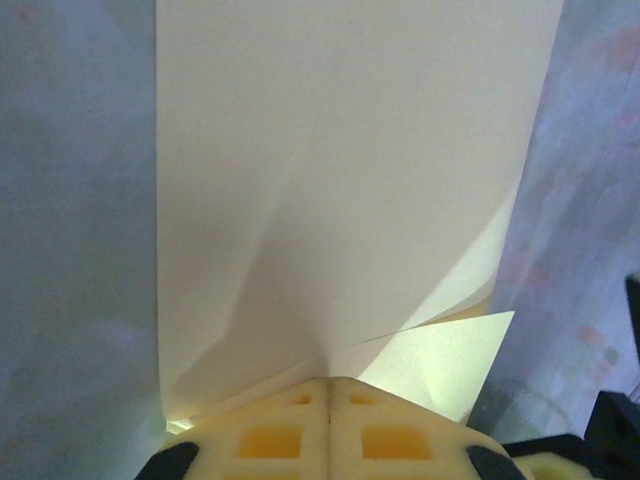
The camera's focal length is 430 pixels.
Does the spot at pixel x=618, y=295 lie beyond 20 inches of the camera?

no

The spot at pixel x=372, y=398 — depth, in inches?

3.2

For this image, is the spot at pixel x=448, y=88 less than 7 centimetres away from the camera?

no

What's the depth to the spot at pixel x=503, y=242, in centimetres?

13.4

